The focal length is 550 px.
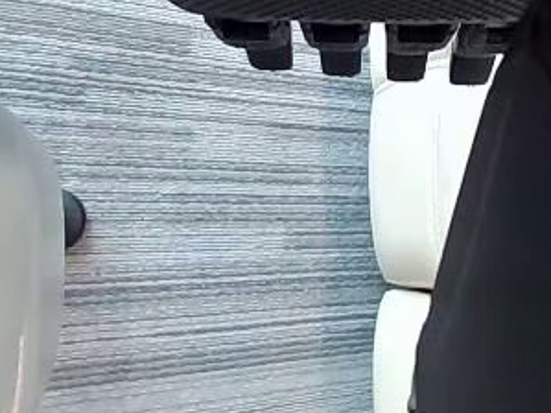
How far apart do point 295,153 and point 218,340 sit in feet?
0.704

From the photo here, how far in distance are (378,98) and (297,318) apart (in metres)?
0.263

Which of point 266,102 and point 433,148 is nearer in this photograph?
point 433,148

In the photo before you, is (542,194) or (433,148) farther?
(433,148)

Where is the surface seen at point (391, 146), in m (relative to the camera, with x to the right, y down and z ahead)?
(0.112, -0.058, 0.521)

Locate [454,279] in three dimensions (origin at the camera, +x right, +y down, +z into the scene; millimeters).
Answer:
(21, 9, 63)

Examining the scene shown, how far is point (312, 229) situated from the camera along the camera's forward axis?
0.644 meters

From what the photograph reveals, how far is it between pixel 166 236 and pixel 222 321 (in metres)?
0.107

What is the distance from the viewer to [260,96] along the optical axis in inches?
24.55

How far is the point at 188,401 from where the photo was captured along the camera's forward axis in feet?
2.013

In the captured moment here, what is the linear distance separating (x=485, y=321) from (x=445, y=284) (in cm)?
1.0

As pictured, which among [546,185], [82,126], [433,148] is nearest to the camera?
[546,185]

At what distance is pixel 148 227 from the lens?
1.966 ft

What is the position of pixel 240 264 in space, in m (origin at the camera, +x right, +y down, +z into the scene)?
(-0.035, 0.061, 0.623)

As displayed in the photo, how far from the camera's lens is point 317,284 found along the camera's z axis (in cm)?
64.7

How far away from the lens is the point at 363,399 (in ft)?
2.180

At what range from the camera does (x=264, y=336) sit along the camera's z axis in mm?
632

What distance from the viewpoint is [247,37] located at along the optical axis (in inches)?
4.32

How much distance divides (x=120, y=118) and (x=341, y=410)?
40.3 cm

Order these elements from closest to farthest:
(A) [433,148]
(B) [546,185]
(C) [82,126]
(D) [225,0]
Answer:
(B) [546,185] → (D) [225,0] → (A) [433,148] → (C) [82,126]

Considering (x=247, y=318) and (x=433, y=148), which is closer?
(x=433, y=148)

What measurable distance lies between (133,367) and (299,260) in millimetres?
192

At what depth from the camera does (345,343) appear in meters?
0.656
